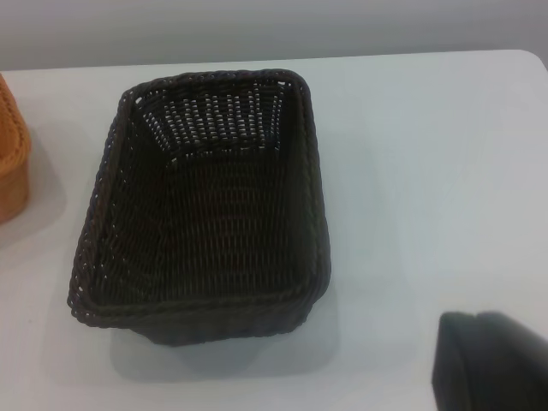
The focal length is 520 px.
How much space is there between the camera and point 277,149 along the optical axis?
0.576 metres

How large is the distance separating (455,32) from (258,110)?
375 millimetres

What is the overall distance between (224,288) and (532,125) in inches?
15.67

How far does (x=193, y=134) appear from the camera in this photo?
57.1cm

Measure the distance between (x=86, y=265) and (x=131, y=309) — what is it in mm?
62

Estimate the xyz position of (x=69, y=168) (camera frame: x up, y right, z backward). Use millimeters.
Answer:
(48, -225, -591)

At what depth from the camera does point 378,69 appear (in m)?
0.680

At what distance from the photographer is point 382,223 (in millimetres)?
515

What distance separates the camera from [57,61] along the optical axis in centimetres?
78.8

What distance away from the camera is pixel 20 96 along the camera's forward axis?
26.99 inches

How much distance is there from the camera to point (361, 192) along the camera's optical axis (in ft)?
1.784

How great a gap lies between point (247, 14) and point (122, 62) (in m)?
0.207

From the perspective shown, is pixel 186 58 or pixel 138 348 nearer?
pixel 138 348

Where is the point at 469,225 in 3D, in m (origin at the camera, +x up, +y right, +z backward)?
(-0.015, 0.194, -0.507)

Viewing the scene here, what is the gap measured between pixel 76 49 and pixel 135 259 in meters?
0.457

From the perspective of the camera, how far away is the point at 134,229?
0.468 metres

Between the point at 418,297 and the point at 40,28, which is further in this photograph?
the point at 40,28

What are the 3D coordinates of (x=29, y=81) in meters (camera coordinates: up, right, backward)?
(0.173, -0.321, -0.705)

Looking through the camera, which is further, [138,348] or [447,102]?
[447,102]

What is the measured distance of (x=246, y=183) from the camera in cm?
54.5

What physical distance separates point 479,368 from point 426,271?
39.3 cm
